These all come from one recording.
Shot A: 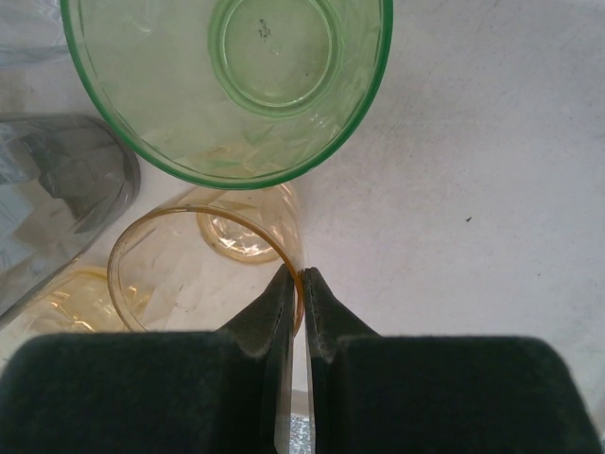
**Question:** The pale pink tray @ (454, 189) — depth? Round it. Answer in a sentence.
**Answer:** The camera sees the pale pink tray @ (454, 189) at a depth of 0.19m.

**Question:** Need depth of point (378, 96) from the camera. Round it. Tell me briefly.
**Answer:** Looking through the camera, point (378, 96) is about 0.18m away.

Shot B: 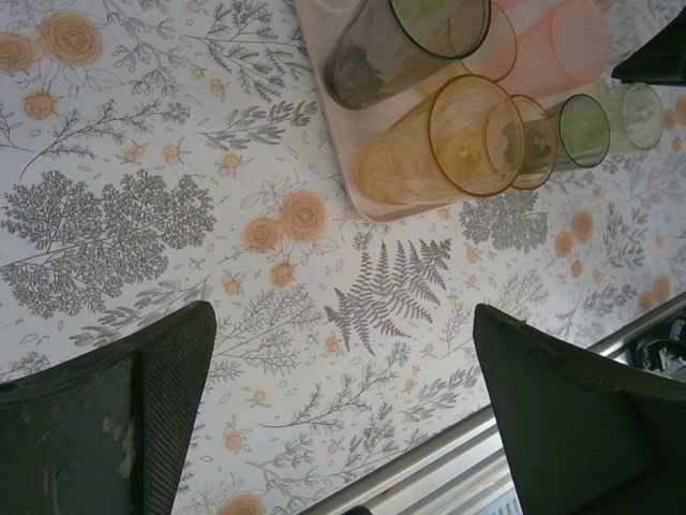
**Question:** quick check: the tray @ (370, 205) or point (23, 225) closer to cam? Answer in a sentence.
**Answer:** Looking at the tray @ (370, 205) and point (23, 225), the camera sits closer to point (23, 225).

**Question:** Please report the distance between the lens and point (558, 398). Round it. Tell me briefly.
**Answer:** The range from the camera to point (558, 398) is 0.09m.

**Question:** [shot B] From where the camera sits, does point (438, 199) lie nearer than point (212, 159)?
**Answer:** Yes

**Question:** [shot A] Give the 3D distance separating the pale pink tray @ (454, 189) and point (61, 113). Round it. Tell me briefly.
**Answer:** Straight-line distance, the pale pink tray @ (454, 189) to point (61, 113): 0.20m.

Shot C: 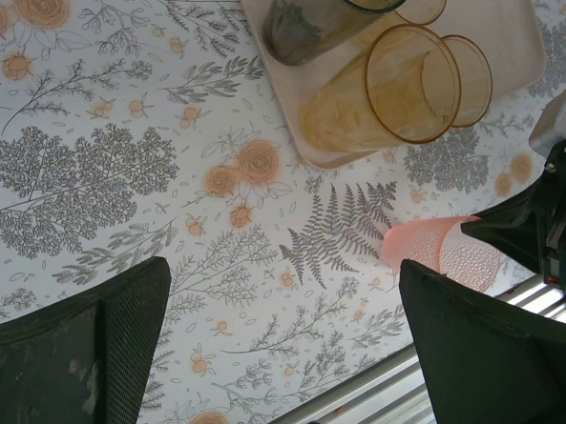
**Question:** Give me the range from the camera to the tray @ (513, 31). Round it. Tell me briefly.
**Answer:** The tray @ (513, 31) lies at roughly 0.49m from the camera.

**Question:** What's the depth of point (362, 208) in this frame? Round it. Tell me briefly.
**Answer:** By my estimate, point (362, 208) is 0.41m from the camera.

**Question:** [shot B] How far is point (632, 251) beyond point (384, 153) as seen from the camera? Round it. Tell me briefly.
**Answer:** The difference in camera distance, point (632, 251) minus point (384, 153), is 0.24m.

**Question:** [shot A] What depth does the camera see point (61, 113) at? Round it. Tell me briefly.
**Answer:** Point (61, 113) is at a depth of 0.18m.

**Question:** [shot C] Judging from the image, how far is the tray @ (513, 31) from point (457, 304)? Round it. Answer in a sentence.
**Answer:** Measured point to point, the tray @ (513, 31) and point (457, 304) are 0.53m apart.

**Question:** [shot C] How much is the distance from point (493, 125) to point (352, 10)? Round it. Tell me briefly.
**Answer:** The 3D distance between point (493, 125) and point (352, 10) comes to 0.33m.

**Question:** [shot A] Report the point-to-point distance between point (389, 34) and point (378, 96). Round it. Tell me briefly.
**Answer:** From point (389, 34) to point (378, 96) it is 0.09m.

